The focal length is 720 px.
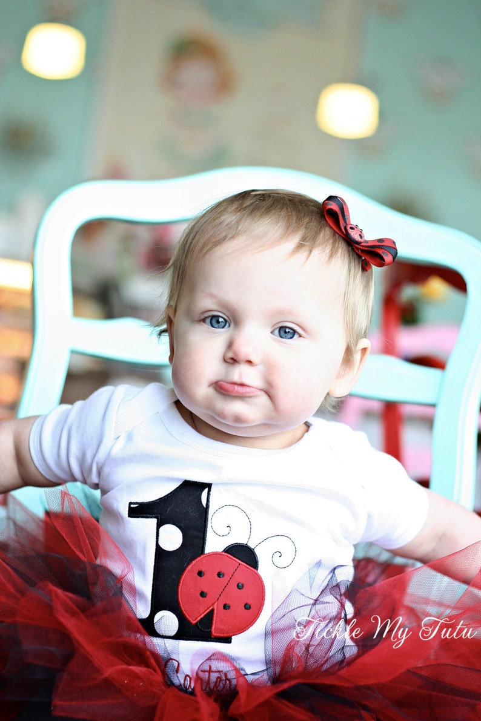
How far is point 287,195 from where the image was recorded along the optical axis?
2.49ft

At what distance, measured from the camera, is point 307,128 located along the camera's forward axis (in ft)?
14.3

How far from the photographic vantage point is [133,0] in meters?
4.31

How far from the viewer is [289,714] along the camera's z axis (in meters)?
0.53

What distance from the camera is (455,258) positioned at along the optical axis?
3.28 feet

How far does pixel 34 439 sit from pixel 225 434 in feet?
0.68

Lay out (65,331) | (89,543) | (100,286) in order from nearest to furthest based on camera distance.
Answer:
(89,543), (65,331), (100,286)

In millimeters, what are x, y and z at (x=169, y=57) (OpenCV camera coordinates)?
(-435, -1853, 4379)

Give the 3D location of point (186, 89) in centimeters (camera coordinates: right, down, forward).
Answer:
(-33, -166, 439)

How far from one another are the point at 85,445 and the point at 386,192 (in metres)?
4.00

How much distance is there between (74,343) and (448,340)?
1.81 metres

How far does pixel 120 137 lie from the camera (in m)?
4.32

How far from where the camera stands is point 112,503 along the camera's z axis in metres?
0.72

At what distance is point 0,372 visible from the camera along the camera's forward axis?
3.63 metres

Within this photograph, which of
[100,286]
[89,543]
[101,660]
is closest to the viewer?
[101,660]

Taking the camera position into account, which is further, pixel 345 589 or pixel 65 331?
pixel 65 331

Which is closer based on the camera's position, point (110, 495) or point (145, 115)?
point (110, 495)

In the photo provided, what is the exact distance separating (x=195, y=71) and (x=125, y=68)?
1.38 feet

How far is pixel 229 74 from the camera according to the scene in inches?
172

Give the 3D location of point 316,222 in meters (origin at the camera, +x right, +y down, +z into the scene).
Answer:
(0.08, -0.14, 0.72)

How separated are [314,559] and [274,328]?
0.76ft

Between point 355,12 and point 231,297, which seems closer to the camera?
point 231,297

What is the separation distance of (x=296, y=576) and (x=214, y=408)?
0.60ft
